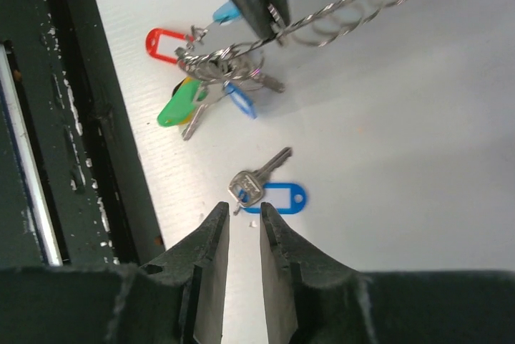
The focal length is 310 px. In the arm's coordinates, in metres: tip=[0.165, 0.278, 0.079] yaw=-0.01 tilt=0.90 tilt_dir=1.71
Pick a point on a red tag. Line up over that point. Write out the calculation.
Red tag: pixel (163, 39)
Going straight down, the gripper lands at: (262, 195)
Offset right in the picture: about -0.076 m
Offset up in the picture: about 0.119 m
Picture right, in the arm's axes = (cos(yaw), sin(yaw)) = (cos(-0.01), sin(-0.01)) = (1.000, -0.010)
Picture up, in the arm's axes = (-sin(yaw), cos(yaw)) = (0.010, 1.000)
Move = offset right * picture right + offset up * picture up = -0.076 * (1.000, -0.010) + 0.119 * (0.010, 1.000) = (-0.075, 0.120) m
Goal = tip + move = (0.165, 0.278) + (-0.075, 0.120) = (0.090, 0.398) m
Distance to move = sqrt((-0.075)^2 + 0.120^2) = 0.142 m
Lined up already (within 0.02 m)? 0.142 >= 0.02, so no
